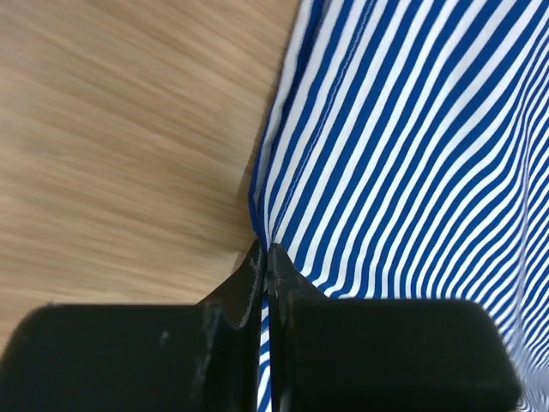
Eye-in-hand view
<question>please estimate depth for the spot at column 471, row 181</question>
<answer>7.0 inches</answer>
<question>So how far away from us is the spot at column 294, row 99 in this picture?</question>
<answer>5.2 inches</answer>
<question>How do the spot at column 42, row 39 and the spot at column 531, row 56 compare, which is closer to the camera?</question>
<answer>the spot at column 42, row 39</answer>
<question>distance from camera to the spot at column 444, row 253?</question>
<answer>7.6 inches</answer>
<question>If you stretched a string from the spot at column 444, row 253 straight to the spot at column 42, row 39, how long would it be?</question>
<answer>8.1 inches</answer>
<question>Estimate the camera's range to the spot at column 493, row 137.</question>
<answer>6.6 inches</answer>
